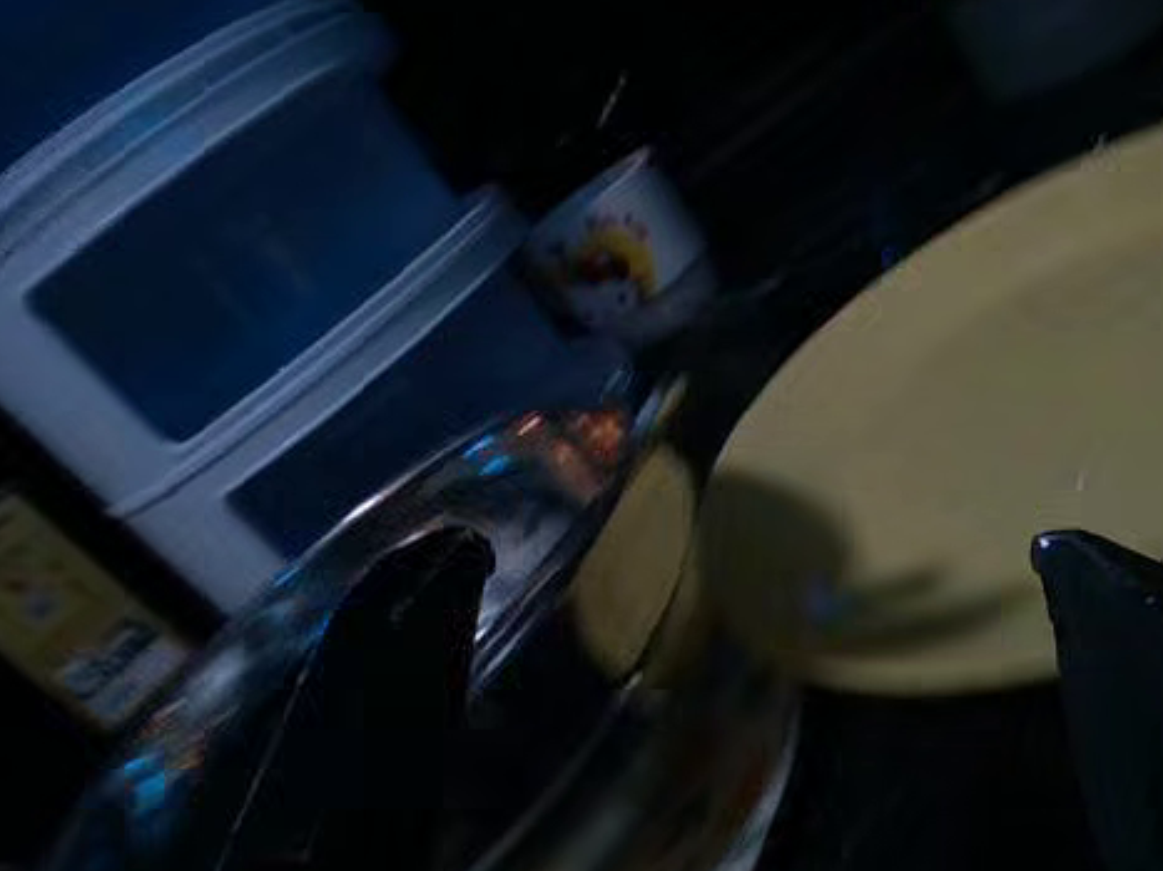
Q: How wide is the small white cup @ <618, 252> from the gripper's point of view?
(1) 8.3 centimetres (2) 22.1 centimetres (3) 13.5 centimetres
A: 1
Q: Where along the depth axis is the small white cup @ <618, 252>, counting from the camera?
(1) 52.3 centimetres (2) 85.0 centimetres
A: 1
